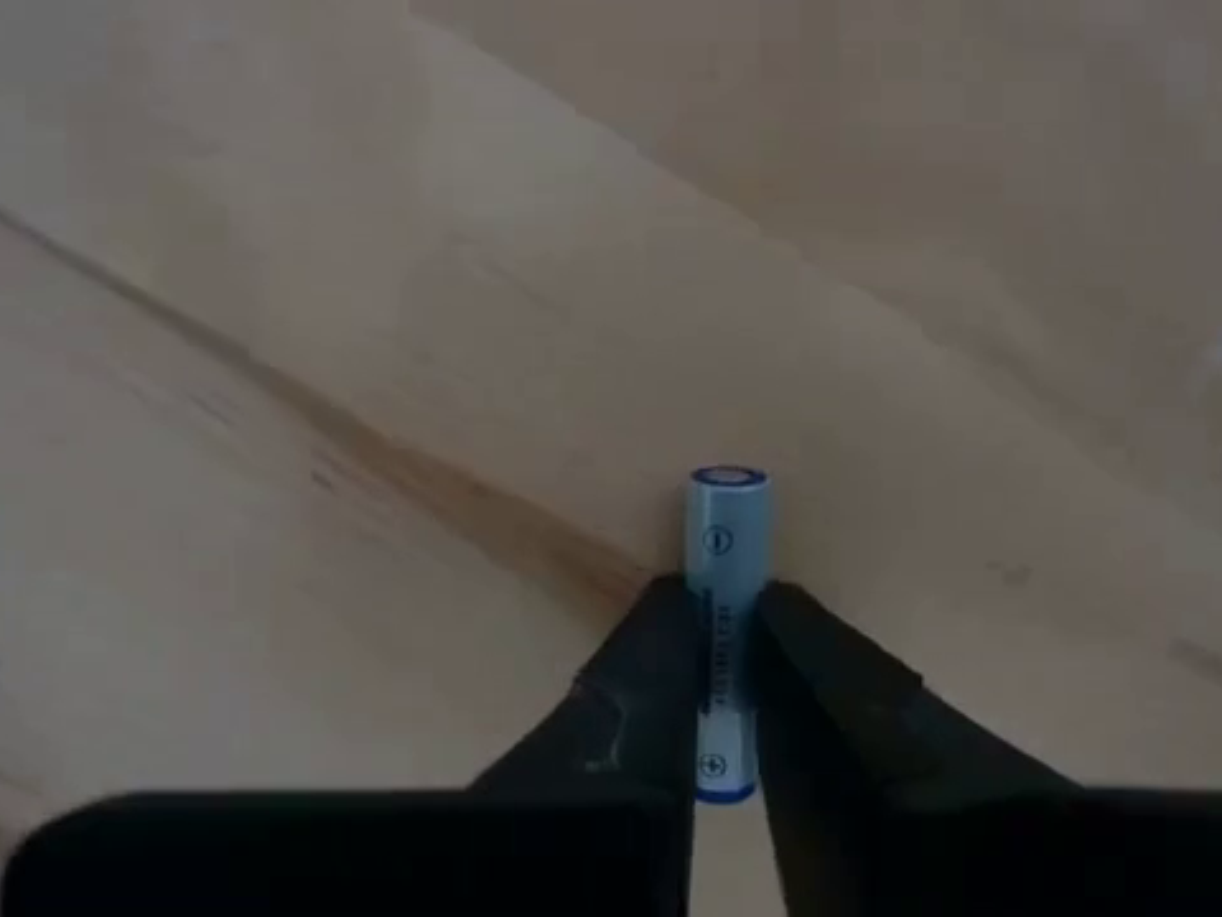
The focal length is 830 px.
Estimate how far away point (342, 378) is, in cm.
10.2
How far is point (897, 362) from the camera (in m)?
0.098
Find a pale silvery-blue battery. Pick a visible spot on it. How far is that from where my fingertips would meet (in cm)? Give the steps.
Where the fingertips would meet: pixel (722, 605), depth ≈ 10.9 cm
Pale silvery-blue battery: pixel (729, 492), depth ≈ 9.9 cm
Forward = object depth - fingertip depth = 9.9 - 10.9 = -1.0 cm
Right of the fingertips ≈ 0.0 cm
Down from the fingertips ≈ -1.5 cm
Distance = √(forward² + right² + down²) = √((-1.0)² + 0.0² + (-1.5)²) = 1.8 cm
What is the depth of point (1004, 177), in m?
0.093
